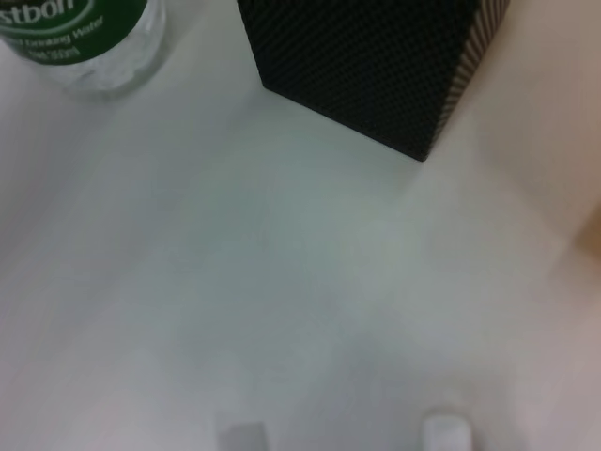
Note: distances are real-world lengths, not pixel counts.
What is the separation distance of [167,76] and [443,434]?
171 mm

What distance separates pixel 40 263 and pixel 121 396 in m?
0.060

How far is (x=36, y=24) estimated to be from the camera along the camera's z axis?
0.587 feet

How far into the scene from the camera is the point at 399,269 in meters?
0.208

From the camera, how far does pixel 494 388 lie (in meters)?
0.195

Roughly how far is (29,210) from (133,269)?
49mm

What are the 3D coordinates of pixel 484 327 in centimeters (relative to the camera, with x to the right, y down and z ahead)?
(6.2, 3.5, 20.0)

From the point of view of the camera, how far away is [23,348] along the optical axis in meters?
0.211

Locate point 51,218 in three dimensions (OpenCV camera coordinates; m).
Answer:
(-0.099, -0.003, 0.223)

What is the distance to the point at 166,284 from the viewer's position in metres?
0.213

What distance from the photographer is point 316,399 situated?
198 mm

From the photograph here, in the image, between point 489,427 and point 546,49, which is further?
point 546,49

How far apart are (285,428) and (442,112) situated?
4.64 inches

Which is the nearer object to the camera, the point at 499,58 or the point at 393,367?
the point at 393,367

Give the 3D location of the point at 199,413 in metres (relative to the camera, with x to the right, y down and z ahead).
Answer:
(-0.038, 0.065, 0.200)

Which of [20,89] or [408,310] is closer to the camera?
[408,310]

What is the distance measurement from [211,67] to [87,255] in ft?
0.294

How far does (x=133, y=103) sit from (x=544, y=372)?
18.4 centimetres

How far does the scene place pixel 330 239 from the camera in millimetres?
212

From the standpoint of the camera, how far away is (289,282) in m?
0.209

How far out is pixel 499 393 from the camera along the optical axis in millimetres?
195
